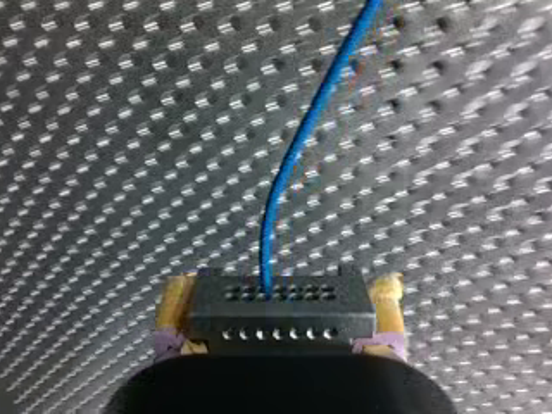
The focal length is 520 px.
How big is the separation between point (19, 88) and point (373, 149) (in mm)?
210

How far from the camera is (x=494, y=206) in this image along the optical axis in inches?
11.20

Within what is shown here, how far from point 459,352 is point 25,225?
31.7 cm

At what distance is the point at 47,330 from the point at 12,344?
0.051m

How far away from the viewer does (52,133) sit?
325 mm

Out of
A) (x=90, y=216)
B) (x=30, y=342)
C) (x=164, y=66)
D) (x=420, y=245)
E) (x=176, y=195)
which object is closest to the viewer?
(x=164, y=66)

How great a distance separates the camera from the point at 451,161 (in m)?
0.276

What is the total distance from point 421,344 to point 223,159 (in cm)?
18.3

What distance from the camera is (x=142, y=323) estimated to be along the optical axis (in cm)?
40.7

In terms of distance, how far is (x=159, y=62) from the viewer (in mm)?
281

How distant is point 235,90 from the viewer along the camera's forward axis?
281 mm

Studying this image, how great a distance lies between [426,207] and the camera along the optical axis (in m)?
0.294

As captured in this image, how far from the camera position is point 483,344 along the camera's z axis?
0.339m

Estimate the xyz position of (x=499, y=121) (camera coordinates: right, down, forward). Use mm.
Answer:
(110, -42, 259)

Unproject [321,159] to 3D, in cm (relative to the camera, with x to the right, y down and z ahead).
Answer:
(2.6, -2.7, 29.2)

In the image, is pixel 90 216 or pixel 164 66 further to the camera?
pixel 90 216

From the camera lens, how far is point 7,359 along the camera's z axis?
0.479 m

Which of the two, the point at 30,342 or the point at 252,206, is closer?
the point at 252,206

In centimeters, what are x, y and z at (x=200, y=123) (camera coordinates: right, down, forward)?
(-4.3, -4.8, 29.7)

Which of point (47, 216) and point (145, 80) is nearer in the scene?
point (145, 80)

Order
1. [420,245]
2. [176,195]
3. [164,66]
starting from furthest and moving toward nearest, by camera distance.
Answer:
[176,195] > [420,245] > [164,66]

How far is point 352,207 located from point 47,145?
0.641 feet

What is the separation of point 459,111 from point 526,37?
4.3 centimetres
